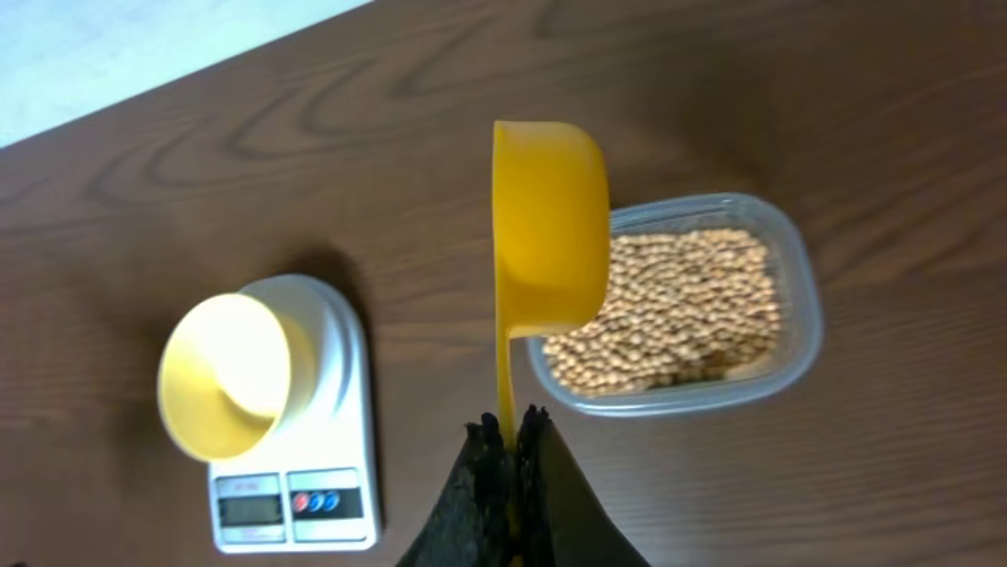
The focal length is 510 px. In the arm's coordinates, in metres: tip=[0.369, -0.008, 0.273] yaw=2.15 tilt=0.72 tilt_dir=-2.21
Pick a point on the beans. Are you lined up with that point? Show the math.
Beans: at (677, 307)
Going straight down, the gripper lands at: (618, 423)
Gap right in the picture ≈ 0.043 m
Gap up in the picture ≈ 0.070 m
Picture right, in the arm's axes = (cos(yaw), sin(yaw)) = (cos(2.15), sin(2.15)) = (-0.547, 0.837)
Picture up, in the arm's axes = (-sin(yaw), cos(yaw)) = (-0.837, -0.547)
Move = gap right × picture right + gap up × picture up = 0.043 × (-0.547, 0.837) + 0.070 × (-0.837, -0.547) = (-0.082, -0.002) m
New position = tip + move = (0.369, -0.008) + (-0.082, -0.002) = (0.287, -0.010) m
Distance to move = √((-0.082)² + (-0.002)²) = 0.082 m
Lined up (within 0.02 m)? 0.082 ≥ 0.02, so no
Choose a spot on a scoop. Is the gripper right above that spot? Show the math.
Scoop: at (551, 207)
Going straight down, the gripper lands at: (618, 423)
Gap right in the picture ≈ 0.011 m, after correcting for the viewing angle (in raw pixels, the point is left of the landing spot)
Gap up in the picture ≈ 0.051 m
Picture right, in the arm's axes = (cos(yaw), sin(yaw)) = (cos(2.15), sin(2.15)) = (-0.547, 0.837)
Picture up, in the arm's axes = (-sin(yaw), cos(yaw)) = (-0.837, -0.547)
Move = gap right × picture right + gap up × picture up = 0.011 × (-0.547, 0.837) + 0.051 × (-0.837, -0.547) = (-0.049, -0.019) m
New position = tip + move = (0.369, -0.008) + (-0.049, -0.019) = (0.320, -0.027) m
Distance to move = √((-0.049)² + (-0.019)²) = 0.053 m
Lined up (within 0.02 m)? 0.053 ≥ 0.02, so no
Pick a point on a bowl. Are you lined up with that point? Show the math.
Bowl: at (228, 378)
Going straight down, the gripper lands at: (618, 423)
Gap right in the picture ≈ -0.299 m
Gap up in the picture ≈ 0.031 m
Picture right, in the arm's axes = (cos(yaw), sin(yaw)) = (cos(2.15), sin(2.15)) = (-0.547, 0.837)
Picture up, in the arm's axes = (-sin(yaw), cos(yaw)) = (-0.837, -0.547)
Move = gap right × picture right + gap up × picture up = -0.299 × (-0.547, 0.837) + 0.031 × (-0.837, -0.547) = (0.138, -0.267) m
New position = tip + move = (0.369, -0.008) + (0.138, -0.267) = (0.507, -0.275) m
Distance to move = √(0.138² + (-0.267)²) = 0.301 m
Lined up (within 0.02 m)? 0.301 ≥ 0.02, so no
